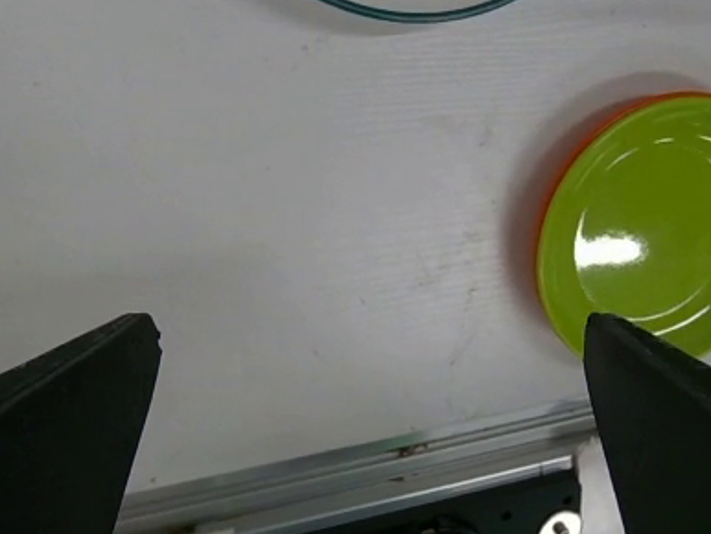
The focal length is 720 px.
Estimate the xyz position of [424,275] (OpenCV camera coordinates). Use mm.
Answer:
(35, 4, 364)

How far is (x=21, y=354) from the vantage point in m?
0.335

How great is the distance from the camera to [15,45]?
0.288m

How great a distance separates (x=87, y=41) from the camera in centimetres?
29.3

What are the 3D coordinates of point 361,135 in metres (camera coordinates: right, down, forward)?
(0.003, -0.060, 0.330)

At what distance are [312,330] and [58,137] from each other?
14.5cm

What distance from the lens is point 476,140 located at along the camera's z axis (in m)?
0.344

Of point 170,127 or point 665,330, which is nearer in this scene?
point 170,127

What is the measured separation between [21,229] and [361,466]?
0.211m

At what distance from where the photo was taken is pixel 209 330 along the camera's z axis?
0.349 m

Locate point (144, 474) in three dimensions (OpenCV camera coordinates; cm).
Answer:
(-10.6, 10.4, 37.1)

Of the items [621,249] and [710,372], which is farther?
[621,249]

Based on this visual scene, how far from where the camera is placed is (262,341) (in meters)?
0.357

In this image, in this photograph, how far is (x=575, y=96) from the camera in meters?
0.346

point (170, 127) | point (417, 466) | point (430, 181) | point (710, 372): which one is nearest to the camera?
point (710, 372)

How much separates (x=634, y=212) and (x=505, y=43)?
0.113m

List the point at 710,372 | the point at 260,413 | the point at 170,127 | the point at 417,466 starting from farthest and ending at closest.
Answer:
the point at 417,466 → the point at 260,413 → the point at 170,127 → the point at 710,372

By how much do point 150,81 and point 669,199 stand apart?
26.2 cm

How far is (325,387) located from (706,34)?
0.865 feet

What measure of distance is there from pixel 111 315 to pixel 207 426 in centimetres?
7.6

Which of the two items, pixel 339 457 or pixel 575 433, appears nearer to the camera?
pixel 339 457

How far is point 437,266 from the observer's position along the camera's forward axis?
1.192 feet

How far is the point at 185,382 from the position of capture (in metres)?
0.357
